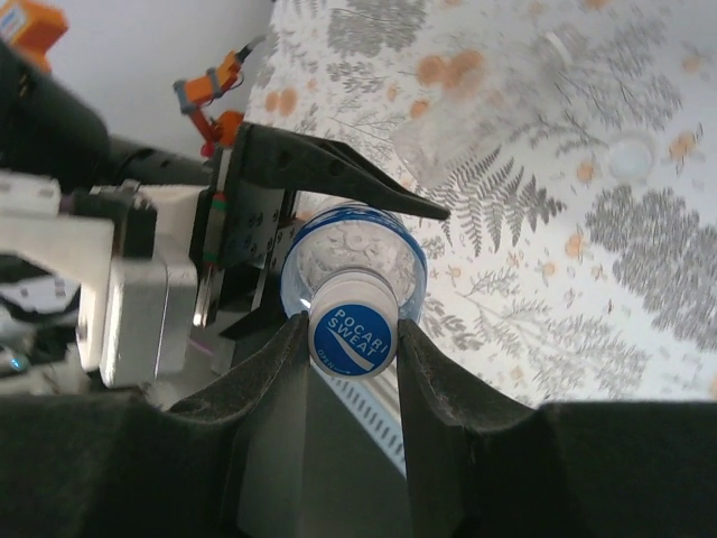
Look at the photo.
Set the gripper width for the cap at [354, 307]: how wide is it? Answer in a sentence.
The width across the cap at [354, 307] works out to 0.027 m.
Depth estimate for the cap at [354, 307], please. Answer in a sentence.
From where the picture was taken, the cap at [354, 307] is about 0.136 m away.
